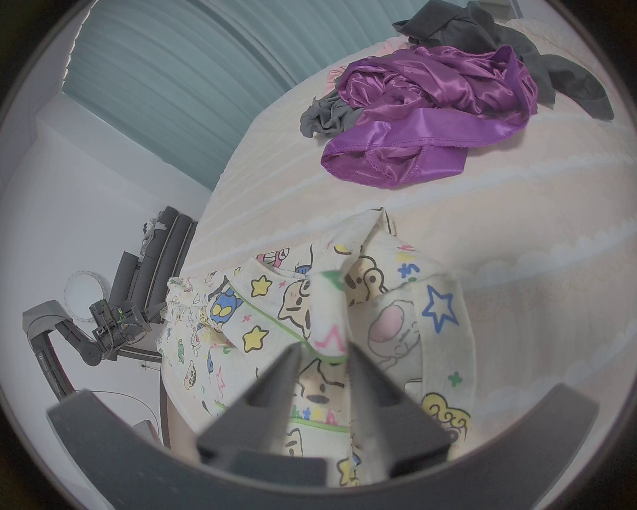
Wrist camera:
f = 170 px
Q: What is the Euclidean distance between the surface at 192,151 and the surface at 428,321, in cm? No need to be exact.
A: 225 cm
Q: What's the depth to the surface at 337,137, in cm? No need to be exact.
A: 17 cm
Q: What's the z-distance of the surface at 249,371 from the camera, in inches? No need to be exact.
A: 5 in
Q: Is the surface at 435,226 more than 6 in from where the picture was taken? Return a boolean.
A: false
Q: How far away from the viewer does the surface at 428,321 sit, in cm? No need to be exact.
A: 9 cm
